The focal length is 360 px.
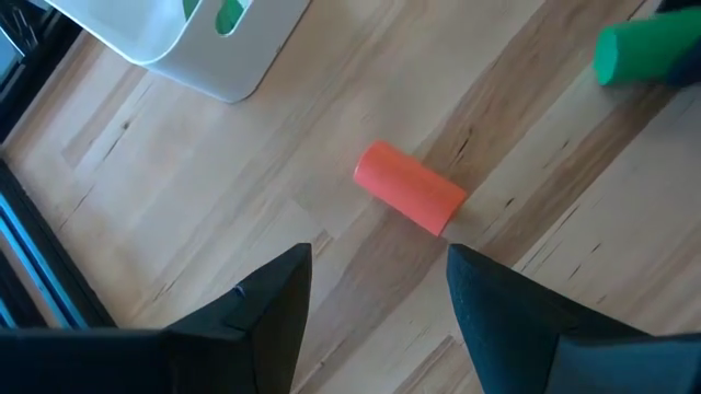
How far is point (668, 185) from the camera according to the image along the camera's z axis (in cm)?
18.4

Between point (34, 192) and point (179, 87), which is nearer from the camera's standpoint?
point (179, 87)

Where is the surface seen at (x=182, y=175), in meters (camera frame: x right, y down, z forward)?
(-0.133, -0.019, 0.276)

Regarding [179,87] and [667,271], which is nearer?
[667,271]

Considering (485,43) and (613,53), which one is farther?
(485,43)

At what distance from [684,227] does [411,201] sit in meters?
0.139

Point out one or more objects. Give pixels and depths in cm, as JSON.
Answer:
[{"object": "red cylinder", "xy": [411, 189], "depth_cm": 19.8}, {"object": "white bin", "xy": [209, 49], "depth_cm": 20.8}]

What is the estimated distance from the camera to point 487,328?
0.273 feet

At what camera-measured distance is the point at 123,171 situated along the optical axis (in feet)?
0.966

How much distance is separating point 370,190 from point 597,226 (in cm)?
12.6

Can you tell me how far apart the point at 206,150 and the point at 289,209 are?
0.283ft

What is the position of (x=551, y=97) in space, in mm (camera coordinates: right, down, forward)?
(116, -60, 205)

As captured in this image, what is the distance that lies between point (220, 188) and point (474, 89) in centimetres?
19.0

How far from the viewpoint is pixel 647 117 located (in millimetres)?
190

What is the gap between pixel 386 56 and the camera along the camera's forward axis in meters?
0.238

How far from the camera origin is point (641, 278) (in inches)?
7.21

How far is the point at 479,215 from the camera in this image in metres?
0.210

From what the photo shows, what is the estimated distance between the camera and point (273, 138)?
256 mm
